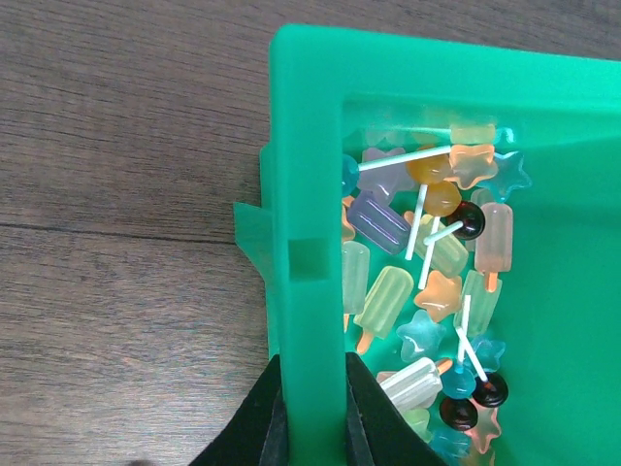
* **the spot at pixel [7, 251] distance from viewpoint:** 114 mm
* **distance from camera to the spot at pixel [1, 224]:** 113 mm
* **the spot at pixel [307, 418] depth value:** 68 mm
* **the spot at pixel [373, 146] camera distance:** 131 mm
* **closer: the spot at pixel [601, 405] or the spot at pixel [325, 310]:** the spot at pixel [325, 310]
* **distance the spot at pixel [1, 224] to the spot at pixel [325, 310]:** 109 mm
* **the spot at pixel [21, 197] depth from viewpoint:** 113 mm
